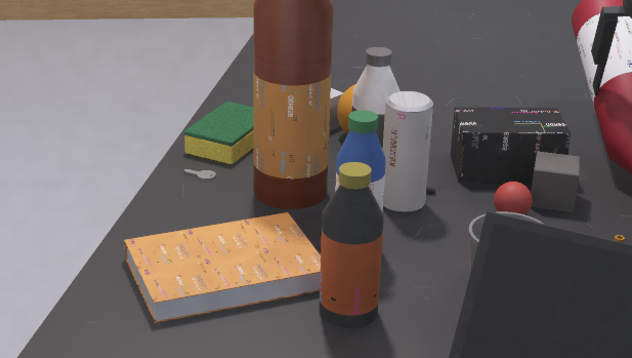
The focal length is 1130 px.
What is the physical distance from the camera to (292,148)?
1273mm

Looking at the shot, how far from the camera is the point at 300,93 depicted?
48.98 inches

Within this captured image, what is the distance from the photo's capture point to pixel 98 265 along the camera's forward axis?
118.9 cm

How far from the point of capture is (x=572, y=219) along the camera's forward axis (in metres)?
1.307

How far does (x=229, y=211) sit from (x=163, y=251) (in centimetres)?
14.8

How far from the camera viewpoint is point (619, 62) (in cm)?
140.2

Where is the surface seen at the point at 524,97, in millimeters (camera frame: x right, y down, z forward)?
(297, -115, 1618)

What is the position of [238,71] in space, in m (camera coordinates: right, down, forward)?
(-0.116, -0.161, 1.684)

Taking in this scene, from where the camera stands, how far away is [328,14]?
4.018 feet

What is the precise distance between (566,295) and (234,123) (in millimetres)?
632

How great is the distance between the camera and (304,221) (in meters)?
1.286

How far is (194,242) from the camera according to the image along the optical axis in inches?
46.83

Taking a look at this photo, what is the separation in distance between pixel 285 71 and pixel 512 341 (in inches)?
17.41

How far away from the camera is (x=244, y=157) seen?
4.682 ft

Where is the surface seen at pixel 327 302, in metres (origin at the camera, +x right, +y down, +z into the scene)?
(0.011, 0.120, 1.098)
